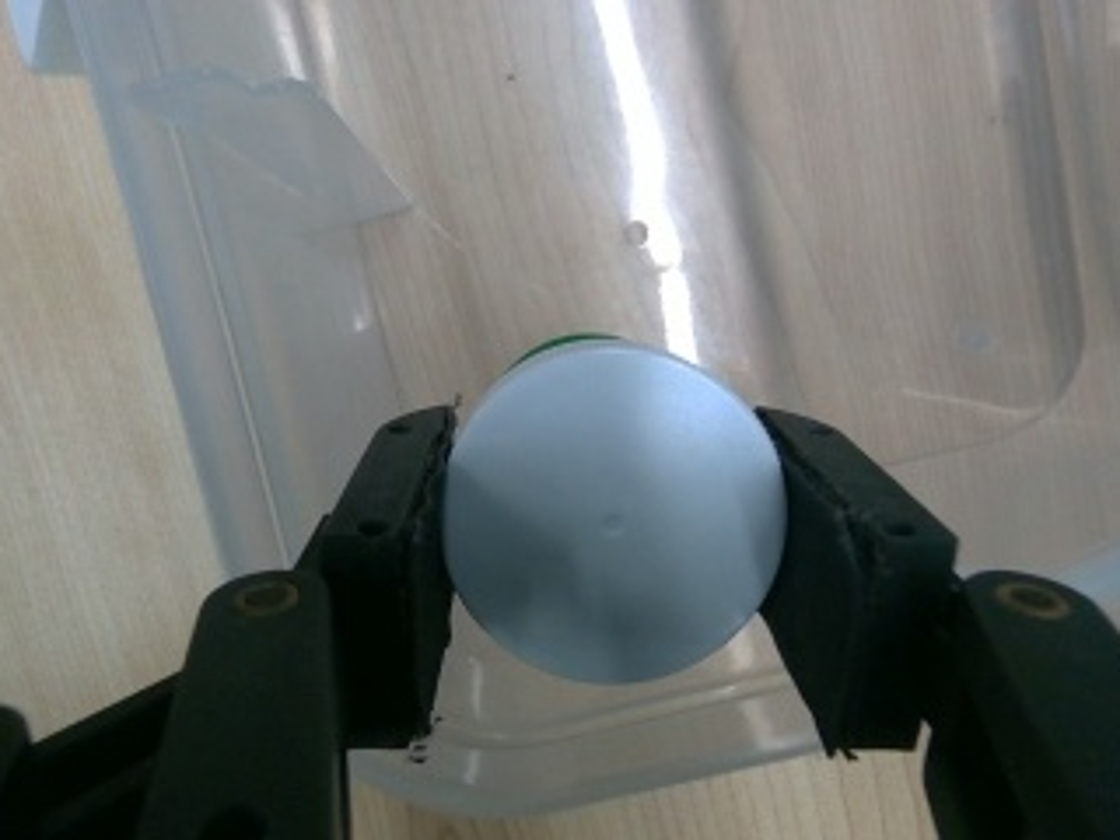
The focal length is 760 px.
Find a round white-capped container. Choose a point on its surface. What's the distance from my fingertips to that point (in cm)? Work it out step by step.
Where the fingertips would meet: at (597, 463), depth ≈ 11.2 cm
Round white-capped container: at (610, 509), depth ≈ 8.4 cm
Forward = object depth − fingertip depth = 8.4 − 11.2 = -2.8 cm
Right of the fingertips ≈ -0.1 cm
Down from the fingertips ≈ 0.3 cm
Distance = √(forward² + right² + down²) = √((-2.8)² + (-0.1)² + 0.3²) = 2.8 cm
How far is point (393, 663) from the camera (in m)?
0.074
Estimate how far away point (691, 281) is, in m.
0.191
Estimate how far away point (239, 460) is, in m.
0.196
